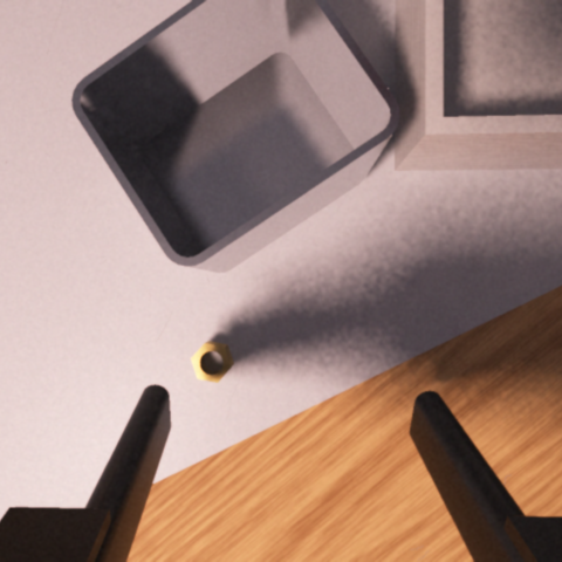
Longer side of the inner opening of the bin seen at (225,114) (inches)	2.6
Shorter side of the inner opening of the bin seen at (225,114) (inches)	2.2
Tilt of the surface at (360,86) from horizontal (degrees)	90
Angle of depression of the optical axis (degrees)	88
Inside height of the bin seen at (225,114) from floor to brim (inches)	1.6
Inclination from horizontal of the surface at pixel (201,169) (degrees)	0
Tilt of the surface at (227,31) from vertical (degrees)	0
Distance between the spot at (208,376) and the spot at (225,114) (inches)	3.8
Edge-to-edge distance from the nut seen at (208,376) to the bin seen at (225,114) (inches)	1.0
